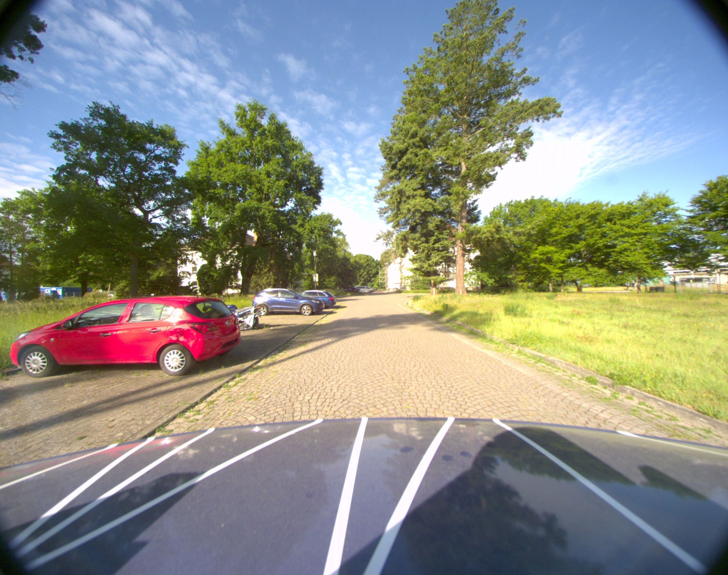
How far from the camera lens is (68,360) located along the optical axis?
15.2 feet

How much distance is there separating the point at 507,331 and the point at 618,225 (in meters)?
27.7

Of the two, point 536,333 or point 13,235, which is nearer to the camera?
point 536,333

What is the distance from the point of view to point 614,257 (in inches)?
1137

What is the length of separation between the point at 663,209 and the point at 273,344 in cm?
3539

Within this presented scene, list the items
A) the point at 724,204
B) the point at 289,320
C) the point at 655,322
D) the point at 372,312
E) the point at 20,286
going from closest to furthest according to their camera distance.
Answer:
the point at 655,322 → the point at 289,320 → the point at 372,312 → the point at 724,204 → the point at 20,286

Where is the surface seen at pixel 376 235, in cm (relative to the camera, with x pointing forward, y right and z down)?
(3149, 134, -678)

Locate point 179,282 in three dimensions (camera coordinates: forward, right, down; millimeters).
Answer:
(32943, -24025, -1010)

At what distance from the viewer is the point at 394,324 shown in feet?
36.9

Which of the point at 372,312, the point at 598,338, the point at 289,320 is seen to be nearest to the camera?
the point at 598,338

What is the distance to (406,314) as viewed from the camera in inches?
621

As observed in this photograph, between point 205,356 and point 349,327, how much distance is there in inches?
250

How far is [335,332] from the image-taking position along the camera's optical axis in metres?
9.39

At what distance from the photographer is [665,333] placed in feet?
25.1

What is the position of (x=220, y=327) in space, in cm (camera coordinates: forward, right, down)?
(535, -304, 77)

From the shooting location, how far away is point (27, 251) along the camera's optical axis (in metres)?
32.0

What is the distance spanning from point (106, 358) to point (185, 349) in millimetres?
1405

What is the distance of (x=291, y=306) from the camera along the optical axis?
14.9 metres

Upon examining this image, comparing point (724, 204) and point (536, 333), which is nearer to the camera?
point (536, 333)

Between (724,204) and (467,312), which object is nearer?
(467,312)

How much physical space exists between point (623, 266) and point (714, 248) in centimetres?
1050

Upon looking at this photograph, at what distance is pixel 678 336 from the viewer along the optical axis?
24.1ft

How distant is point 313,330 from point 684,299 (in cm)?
2103
